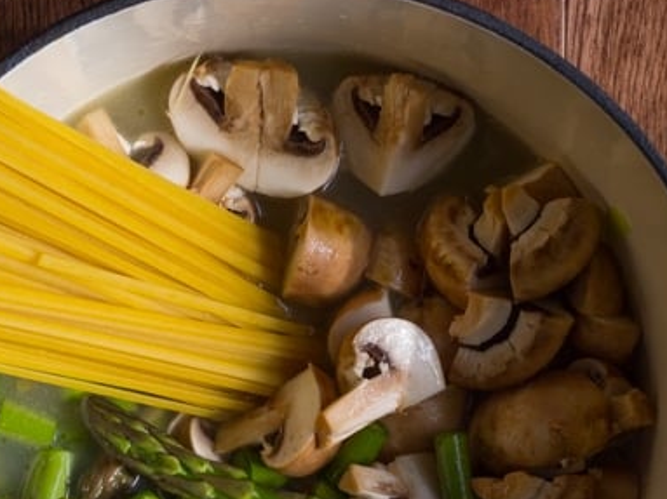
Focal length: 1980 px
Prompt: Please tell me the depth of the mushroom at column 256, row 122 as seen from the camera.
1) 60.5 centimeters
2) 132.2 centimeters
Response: 1)

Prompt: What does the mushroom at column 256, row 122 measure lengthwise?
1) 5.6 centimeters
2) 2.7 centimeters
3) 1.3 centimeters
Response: 1)

